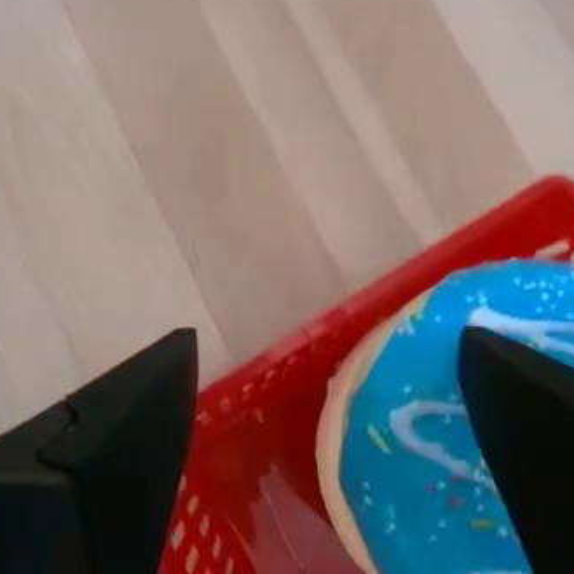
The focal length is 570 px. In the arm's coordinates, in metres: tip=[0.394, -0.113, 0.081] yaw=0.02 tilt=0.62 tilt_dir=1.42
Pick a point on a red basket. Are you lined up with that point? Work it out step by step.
Red basket: pixel (248, 452)
Spot straight below the gripper: (283, 371)
Offset right in the image ≈ -0.011 m
Offset up in the image ≈ -0.026 m
Image right, in the arm's axes = (cos(yaw), sin(yaw)) = (cos(0.02), sin(0.02)) = (1.000, 0.020)
Image up, in the arm's axes = (-sin(yaw), cos(yaw)) = (-0.020, 1.000)
Move = offset right * image right + offset up * image up = -0.011 * (1.000, 0.020) + (-0.026) * (-0.020, 1.000) = (-0.010, -0.026) m
Target = tip + move = (0.394, -0.113) + (-0.010, -0.026) = (0.384, -0.139) m
Length of the move = sqrt((-0.010)^2 + (-0.026)^2) = 0.028 m
Lined up (within 0.02 m)? 0.028 >= 0.02, so no
